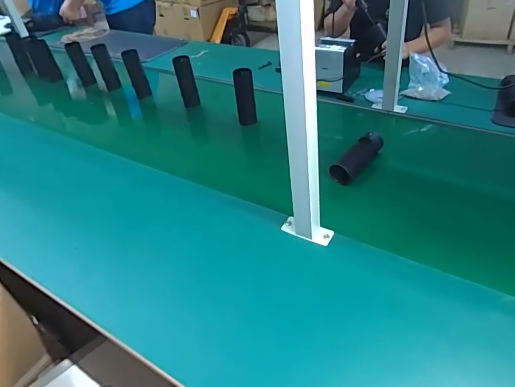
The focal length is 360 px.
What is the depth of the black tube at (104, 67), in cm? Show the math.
Opposite edges: (96, 44), (116, 89)
Real size ≈ 19.6 cm
Size in pixels = √((116 - 96)² + (89 - 44)²) = 49 px
Distance from the camera = focal length · real size / size in pixels = 360 · 19.6 / 49 = 144.0 cm
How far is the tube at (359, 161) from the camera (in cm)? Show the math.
Opposite edges: (334, 180), (380, 136)
Real size ≈ 15.5 cm
Size in pixels = √((380 - 334)² + (180 - 136)²) = 64 px
Distance from the camera = focal length · real size / size in pixels = 360 · 15.5 / 64 = 87.2 cm
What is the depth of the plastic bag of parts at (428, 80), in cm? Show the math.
Opposite edges: (401, 92), (450, 92)
Real size ≈ 15.2 cm
Size in pixels = 450 - 401 = 49 px
Distance from the camera = focal length · real size / size in pixels = 360 · 15.2 / 49 = 111.7 cm
